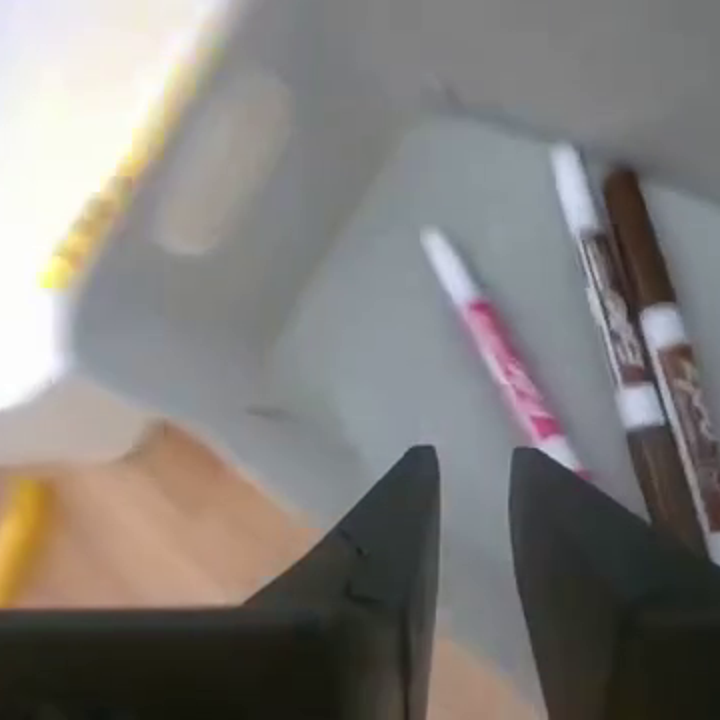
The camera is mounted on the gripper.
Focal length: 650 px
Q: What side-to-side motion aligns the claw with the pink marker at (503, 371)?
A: 1.6 cm to the right
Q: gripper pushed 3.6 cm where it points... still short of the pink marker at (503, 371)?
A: Yes
